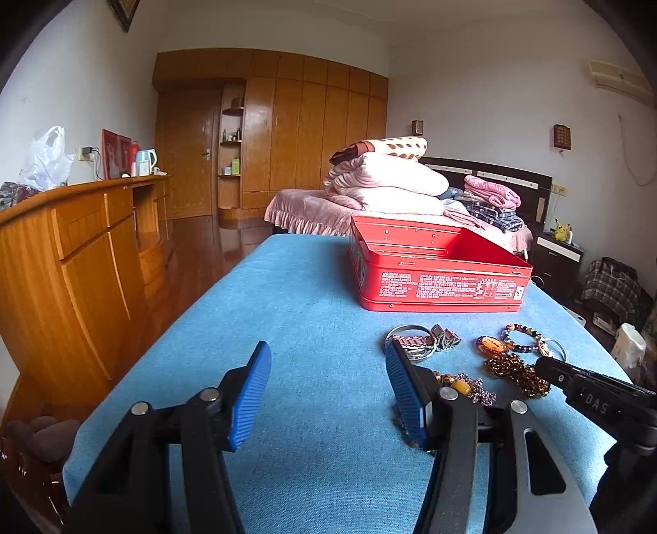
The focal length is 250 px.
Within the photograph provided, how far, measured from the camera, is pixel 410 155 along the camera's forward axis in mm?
1252

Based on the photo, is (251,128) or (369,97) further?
(369,97)

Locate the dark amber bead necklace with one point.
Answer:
[518,372]

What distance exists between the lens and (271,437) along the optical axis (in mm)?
131

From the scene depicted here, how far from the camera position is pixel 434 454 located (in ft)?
0.39

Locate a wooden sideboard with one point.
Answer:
(78, 254)

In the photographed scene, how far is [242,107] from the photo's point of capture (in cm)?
265.6

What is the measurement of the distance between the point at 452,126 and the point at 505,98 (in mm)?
867

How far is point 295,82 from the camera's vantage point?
2.71 m

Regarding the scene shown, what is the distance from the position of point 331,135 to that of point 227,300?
12.089 feet

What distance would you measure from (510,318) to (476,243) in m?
0.19

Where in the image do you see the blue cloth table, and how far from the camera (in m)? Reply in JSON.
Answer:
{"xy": [288, 308], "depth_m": 0.274}

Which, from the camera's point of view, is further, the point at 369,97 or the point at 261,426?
the point at 369,97

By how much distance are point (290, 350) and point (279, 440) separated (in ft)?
0.29

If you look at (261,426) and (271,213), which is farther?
(271,213)

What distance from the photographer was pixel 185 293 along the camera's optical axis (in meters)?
1.33

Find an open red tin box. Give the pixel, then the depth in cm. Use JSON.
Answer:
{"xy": [439, 279], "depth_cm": 26.4}

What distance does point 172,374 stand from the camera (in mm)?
161

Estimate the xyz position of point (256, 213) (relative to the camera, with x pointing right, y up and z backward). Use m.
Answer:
(-0.989, 0.909, -3.293)

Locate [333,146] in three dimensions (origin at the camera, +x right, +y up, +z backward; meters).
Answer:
(0.070, 1.958, -3.353)

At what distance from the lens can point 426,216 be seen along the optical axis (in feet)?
4.48
